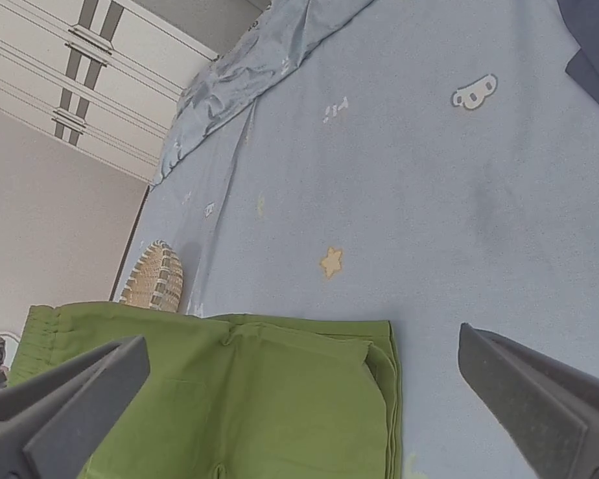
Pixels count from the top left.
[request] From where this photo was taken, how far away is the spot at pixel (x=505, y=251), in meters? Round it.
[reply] 0.24 m
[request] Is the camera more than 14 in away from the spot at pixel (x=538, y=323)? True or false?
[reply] False
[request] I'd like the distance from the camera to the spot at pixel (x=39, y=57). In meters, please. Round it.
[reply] 1.36 m
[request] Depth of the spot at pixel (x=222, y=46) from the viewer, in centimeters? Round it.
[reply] 132 cm
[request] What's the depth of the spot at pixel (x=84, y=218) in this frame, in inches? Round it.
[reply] 100 in
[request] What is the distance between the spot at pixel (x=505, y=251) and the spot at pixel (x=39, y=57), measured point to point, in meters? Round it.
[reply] 2.16 m
